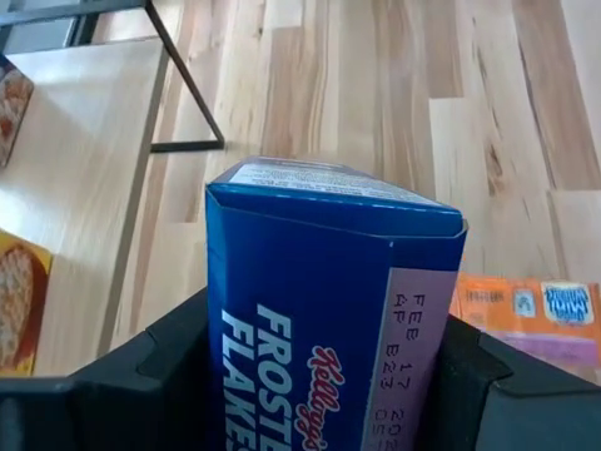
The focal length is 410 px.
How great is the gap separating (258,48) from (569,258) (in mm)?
373

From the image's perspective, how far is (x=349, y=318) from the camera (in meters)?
0.065

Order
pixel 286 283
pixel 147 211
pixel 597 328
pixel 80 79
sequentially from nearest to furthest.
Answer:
pixel 286 283 → pixel 597 328 → pixel 80 79 → pixel 147 211

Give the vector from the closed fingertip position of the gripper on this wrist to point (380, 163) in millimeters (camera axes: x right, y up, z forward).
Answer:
(73, 79, 282)

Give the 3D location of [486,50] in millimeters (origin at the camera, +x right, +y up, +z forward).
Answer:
(186, 176, 423)

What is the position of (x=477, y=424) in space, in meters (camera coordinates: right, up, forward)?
(0.026, -0.030, 0.063)

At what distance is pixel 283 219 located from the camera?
0.206 feet

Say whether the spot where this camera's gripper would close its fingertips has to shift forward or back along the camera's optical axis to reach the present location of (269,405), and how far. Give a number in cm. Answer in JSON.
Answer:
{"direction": "back", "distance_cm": 4.1}

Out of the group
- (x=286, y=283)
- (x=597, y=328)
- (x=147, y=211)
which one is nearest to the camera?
(x=286, y=283)

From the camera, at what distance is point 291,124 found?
42.2 centimetres

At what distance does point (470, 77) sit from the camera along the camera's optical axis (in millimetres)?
414

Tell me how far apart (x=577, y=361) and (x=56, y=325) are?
26.9 cm

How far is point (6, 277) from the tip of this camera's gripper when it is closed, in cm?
17.6

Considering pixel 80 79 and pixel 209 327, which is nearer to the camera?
pixel 209 327

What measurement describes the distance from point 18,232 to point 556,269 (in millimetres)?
395

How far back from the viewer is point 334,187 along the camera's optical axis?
0.234 feet

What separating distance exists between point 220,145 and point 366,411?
0.383m

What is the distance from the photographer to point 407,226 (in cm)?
6.5

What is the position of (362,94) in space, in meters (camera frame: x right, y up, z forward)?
(0.062, 0.134, 0.424)

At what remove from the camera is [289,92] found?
438mm

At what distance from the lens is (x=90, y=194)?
0.245 metres

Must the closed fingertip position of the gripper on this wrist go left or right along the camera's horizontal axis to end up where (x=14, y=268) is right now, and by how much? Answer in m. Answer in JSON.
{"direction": "left", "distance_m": 0.153}

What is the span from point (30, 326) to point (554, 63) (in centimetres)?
48.5

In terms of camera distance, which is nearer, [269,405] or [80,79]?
[269,405]

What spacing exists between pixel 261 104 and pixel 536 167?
0.885 feet

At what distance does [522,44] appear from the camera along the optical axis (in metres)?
0.420

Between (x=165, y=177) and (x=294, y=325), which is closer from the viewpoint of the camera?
(x=294, y=325)
